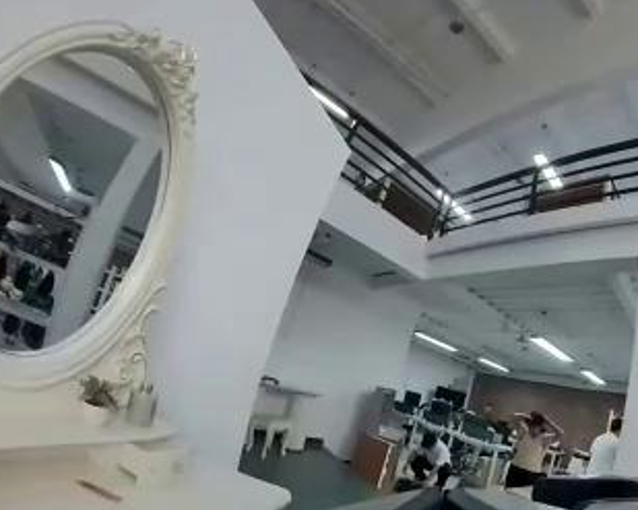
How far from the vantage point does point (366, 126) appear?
359.4 centimetres

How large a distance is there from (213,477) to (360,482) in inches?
116.83

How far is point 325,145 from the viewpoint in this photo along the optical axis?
1.39 m

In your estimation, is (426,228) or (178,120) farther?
(426,228)

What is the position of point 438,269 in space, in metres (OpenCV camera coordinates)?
(1.316, 0.126, 3.346)

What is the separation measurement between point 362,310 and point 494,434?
3340 mm

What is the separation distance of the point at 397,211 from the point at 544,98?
246.5cm

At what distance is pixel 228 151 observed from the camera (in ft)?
3.91

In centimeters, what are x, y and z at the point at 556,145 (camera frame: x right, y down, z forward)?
(346.6, -196.7, 398.9)

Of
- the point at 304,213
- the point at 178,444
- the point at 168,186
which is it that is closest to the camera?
the point at 178,444

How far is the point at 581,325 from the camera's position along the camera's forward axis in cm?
316.0

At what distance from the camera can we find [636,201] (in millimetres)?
1523

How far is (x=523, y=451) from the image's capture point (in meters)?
2.25

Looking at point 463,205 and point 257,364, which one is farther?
point 463,205

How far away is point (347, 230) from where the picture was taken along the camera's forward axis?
3169mm

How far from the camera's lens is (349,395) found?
3.98 meters

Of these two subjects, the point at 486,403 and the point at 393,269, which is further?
the point at 486,403

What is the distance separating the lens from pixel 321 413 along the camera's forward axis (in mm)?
3757

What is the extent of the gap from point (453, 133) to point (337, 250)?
2.67 m

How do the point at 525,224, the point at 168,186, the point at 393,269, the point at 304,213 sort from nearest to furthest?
the point at 168,186
the point at 304,213
the point at 525,224
the point at 393,269

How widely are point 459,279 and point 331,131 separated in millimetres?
2405

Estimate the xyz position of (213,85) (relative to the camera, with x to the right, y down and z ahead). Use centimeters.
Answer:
(-41.4, -63.2, 121.0)

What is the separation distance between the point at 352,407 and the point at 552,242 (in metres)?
3.27
